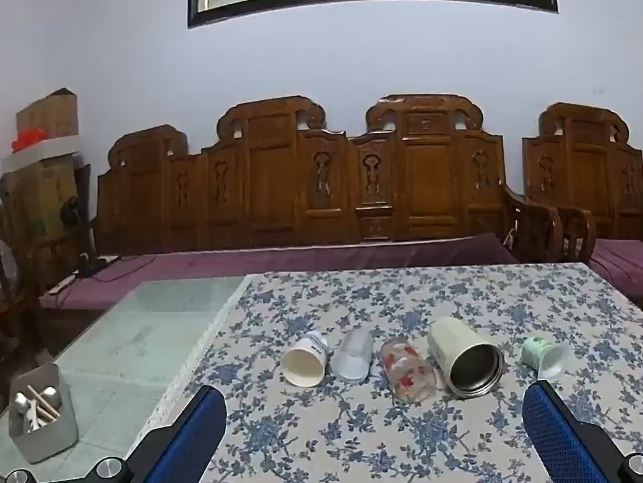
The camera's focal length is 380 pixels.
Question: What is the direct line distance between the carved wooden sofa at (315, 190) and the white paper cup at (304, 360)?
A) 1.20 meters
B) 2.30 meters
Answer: A

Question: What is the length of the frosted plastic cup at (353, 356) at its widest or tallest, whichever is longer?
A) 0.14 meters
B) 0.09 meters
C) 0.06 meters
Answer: B

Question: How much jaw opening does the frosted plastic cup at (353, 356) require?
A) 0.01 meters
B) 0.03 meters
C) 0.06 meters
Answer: C

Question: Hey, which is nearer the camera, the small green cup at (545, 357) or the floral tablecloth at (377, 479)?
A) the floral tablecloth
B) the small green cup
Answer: A

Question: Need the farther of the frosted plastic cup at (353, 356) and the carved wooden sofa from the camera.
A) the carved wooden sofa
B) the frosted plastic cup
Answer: A

